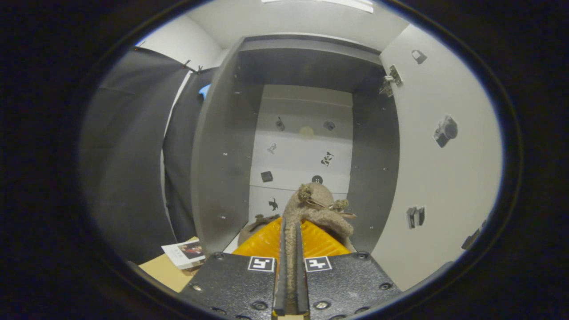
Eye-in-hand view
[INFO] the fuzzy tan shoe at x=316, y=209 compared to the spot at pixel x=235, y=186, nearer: The fuzzy tan shoe at x=316, y=209.
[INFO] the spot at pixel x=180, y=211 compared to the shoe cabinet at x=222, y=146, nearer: The shoe cabinet at x=222, y=146.
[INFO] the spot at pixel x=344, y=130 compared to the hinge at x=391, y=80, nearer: The hinge at x=391, y=80.
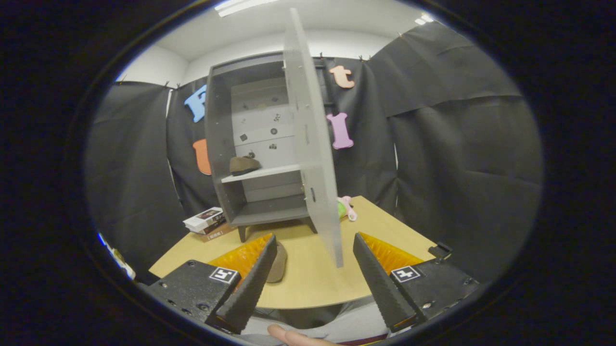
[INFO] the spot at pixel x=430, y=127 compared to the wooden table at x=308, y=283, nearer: The wooden table at x=308, y=283.
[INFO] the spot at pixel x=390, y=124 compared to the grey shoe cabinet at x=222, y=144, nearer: The grey shoe cabinet at x=222, y=144.
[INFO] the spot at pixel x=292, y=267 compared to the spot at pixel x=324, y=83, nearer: The spot at pixel x=292, y=267.
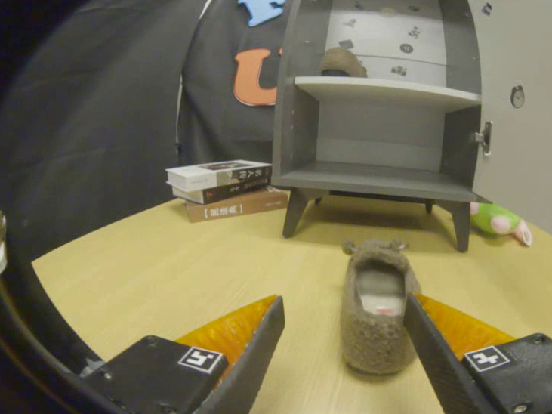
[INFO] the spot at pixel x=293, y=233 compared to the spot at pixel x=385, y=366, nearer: The spot at pixel x=385, y=366.
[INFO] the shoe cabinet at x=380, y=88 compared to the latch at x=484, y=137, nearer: The latch.
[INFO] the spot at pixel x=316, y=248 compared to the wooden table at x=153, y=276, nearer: The wooden table at x=153, y=276.
